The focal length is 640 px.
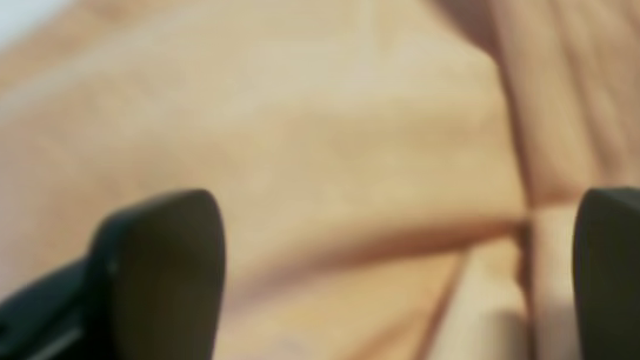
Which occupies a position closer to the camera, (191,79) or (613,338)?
(613,338)

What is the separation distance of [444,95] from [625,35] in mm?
49

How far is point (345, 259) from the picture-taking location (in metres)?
0.153

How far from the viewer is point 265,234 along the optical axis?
0.151 metres

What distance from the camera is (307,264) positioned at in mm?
151

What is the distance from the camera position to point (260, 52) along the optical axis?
6.87 inches

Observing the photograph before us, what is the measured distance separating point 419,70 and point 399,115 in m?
0.016

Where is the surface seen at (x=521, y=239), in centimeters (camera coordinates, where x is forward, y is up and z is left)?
(15.8, -1.5, -5.1)

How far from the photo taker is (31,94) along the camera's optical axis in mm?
169

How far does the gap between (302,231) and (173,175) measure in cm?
3.4

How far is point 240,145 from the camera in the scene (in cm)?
16.0

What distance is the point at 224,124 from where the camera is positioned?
163mm

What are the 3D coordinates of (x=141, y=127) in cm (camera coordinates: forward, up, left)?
(16.4, 1.2, 4.2)

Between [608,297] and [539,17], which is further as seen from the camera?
[539,17]

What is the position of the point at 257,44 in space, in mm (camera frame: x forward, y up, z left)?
(176, 34, 15)

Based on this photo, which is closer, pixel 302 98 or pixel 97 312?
pixel 97 312

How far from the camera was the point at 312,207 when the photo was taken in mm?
153

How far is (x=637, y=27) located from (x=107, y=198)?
0.452ft

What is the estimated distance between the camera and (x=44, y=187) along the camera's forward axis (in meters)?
0.160

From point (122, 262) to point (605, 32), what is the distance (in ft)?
0.443

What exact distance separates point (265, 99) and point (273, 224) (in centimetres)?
3.3
